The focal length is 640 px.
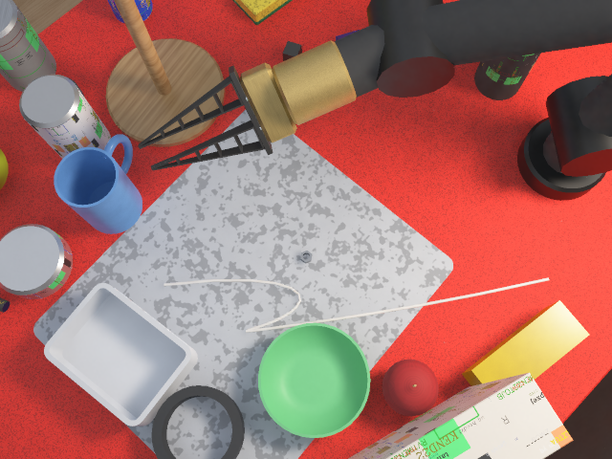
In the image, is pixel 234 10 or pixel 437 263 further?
pixel 234 10

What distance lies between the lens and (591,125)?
0.66m

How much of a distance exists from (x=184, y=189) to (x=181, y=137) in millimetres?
67

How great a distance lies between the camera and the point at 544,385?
716 mm

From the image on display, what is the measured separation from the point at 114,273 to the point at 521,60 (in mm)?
537

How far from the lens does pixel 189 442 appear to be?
70.5cm

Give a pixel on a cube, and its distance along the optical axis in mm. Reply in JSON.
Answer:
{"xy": [292, 50], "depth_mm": 825}

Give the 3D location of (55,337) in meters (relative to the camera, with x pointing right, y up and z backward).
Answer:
(-0.275, -0.118, -0.701)

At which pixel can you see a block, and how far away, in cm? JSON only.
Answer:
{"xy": [530, 347], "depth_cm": 68.1}

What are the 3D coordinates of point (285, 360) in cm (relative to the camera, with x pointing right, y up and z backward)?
(-2.3, -14.8, -72.1)

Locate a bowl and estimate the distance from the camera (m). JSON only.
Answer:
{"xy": [314, 380], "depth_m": 0.718}

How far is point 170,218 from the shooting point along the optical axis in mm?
781

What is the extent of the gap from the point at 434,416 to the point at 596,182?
13.87 inches

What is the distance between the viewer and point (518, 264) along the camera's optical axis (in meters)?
0.76

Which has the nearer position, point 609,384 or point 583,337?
point 583,337

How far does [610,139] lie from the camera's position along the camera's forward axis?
2.143ft

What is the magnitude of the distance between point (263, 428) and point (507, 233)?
366 mm

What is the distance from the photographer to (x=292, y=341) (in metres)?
0.72

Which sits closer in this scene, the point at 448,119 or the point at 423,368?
the point at 423,368

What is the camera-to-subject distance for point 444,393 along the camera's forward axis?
0.72 meters
